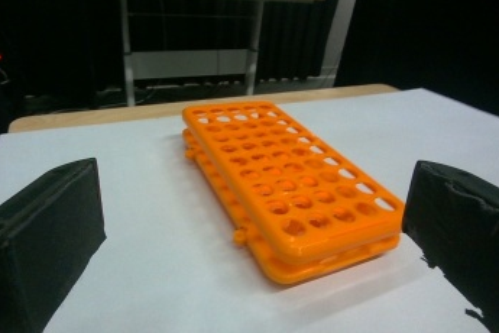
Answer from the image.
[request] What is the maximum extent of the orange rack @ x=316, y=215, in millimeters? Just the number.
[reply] 226
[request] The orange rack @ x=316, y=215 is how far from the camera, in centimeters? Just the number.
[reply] 23.6
